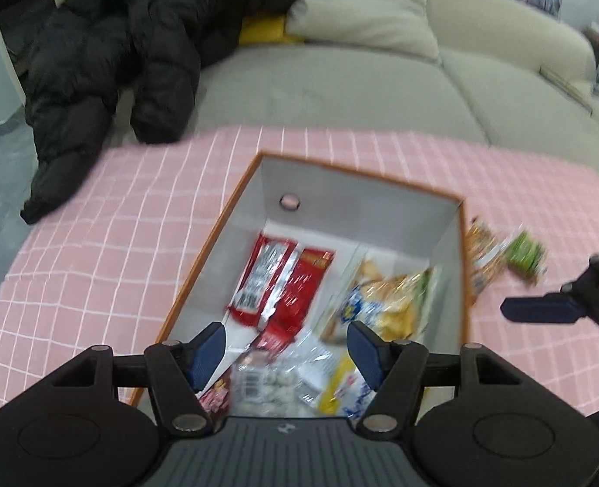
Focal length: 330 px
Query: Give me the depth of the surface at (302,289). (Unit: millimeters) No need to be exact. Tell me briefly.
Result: Maybe 330 mm.
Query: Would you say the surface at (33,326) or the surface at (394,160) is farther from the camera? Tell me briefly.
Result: The surface at (394,160), I'd say.
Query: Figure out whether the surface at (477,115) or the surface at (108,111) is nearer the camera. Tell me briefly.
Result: The surface at (108,111) is closest.
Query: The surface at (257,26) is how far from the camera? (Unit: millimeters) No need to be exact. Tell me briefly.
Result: 699 mm from the camera.
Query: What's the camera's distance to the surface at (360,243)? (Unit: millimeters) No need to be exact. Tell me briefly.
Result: 384 mm, roughly.
